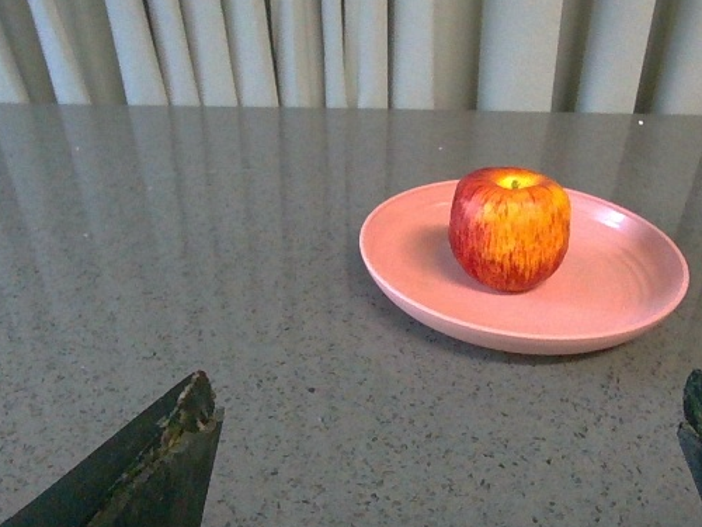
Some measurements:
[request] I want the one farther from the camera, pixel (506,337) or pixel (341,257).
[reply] Pixel (341,257) lies farther out.
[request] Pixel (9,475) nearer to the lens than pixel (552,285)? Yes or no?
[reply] Yes.
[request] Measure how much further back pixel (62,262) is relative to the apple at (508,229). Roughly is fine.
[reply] Close to 0.09m.
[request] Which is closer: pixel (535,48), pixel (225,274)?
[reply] Pixel (225,274) is in front.
